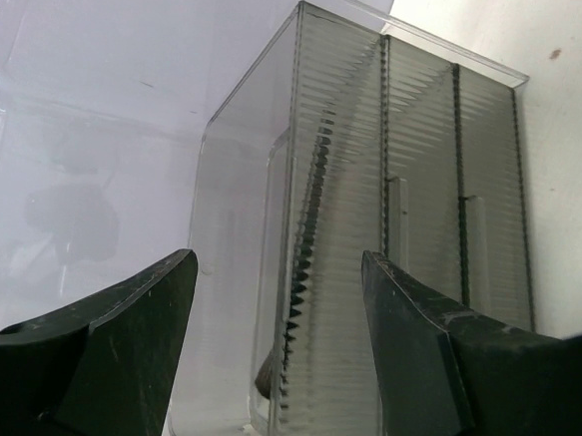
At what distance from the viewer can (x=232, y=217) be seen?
33.6 centimetres

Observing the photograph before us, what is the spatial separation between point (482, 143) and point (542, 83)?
6.2cm

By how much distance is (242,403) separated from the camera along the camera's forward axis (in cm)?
31.7

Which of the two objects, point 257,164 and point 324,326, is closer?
point 324,326

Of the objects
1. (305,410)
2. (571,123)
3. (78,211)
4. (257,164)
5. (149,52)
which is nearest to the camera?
(305,410)

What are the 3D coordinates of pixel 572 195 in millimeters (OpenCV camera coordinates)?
(154, -13, 212)

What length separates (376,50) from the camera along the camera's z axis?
0.665 ft

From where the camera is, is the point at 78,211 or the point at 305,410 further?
the point at 78,211

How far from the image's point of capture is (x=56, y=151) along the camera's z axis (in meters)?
0.281

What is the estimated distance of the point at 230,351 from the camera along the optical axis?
0.322 metres

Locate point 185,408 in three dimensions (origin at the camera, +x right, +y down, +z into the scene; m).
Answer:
(-0.079, 0.143, 0.292)

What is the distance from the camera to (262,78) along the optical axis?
9.73 inches

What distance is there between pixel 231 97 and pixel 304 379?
198 mm

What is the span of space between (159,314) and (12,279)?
0.688 feet

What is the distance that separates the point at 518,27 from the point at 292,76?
18.2 centimetres

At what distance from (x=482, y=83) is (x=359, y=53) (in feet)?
0.291

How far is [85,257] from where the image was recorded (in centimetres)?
28.4

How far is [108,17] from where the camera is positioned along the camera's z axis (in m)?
0.245

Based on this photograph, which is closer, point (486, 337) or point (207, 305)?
point (486, 337)

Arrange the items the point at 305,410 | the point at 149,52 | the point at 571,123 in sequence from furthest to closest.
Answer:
the point at 149,52 → the point at 571,123 → the point at 305,410

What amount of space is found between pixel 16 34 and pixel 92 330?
24.5cm

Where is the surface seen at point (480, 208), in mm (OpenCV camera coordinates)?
(101, -5, 207)

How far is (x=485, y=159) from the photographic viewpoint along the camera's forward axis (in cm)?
22.3
